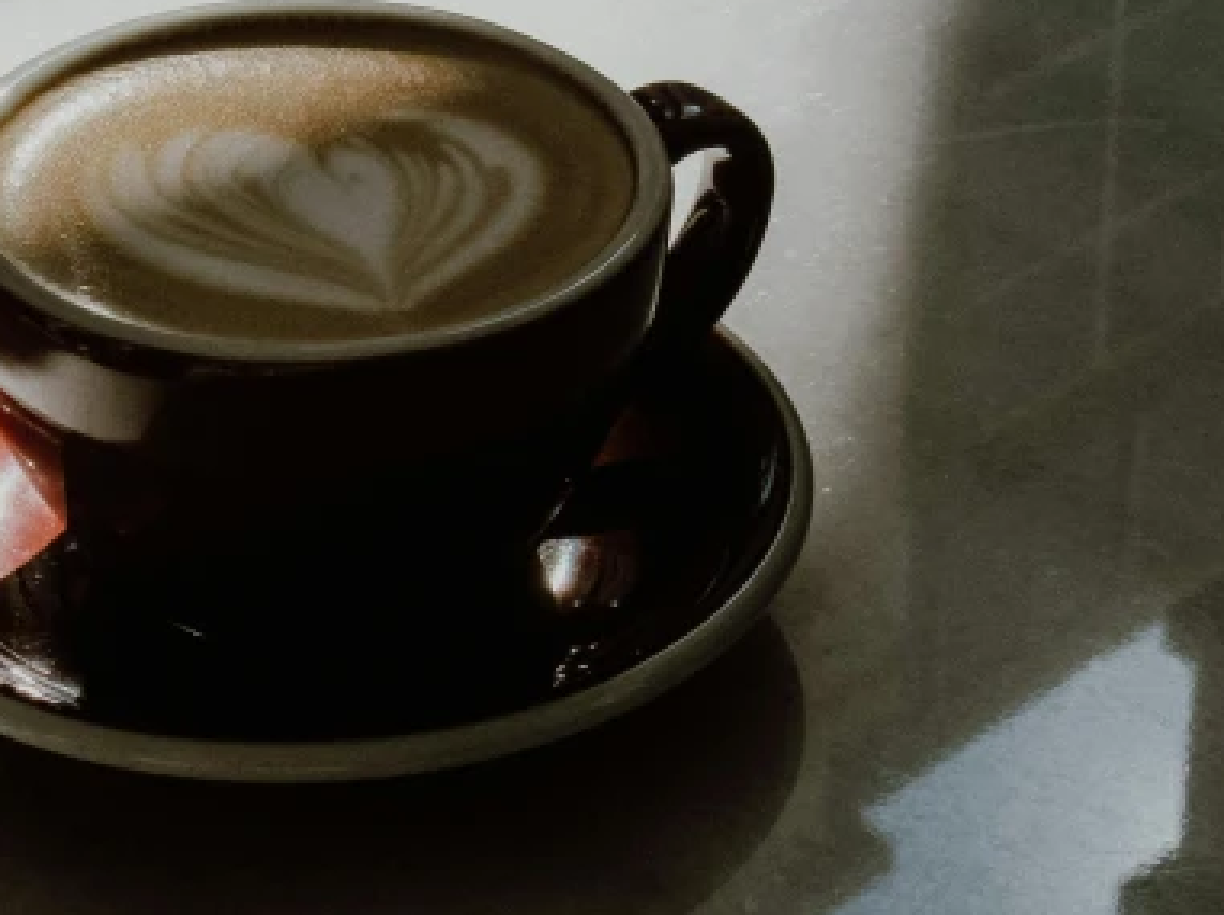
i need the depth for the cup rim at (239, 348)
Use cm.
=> 66.8 centimetres
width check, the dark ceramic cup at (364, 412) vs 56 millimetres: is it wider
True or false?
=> True
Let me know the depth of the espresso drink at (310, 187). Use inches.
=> 28.4 inches
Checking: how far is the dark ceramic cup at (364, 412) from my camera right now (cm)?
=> 66.8 centimetres
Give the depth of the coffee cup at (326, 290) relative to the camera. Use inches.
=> 27.5 inches
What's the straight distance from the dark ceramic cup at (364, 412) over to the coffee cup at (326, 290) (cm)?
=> 3.4 centimetres
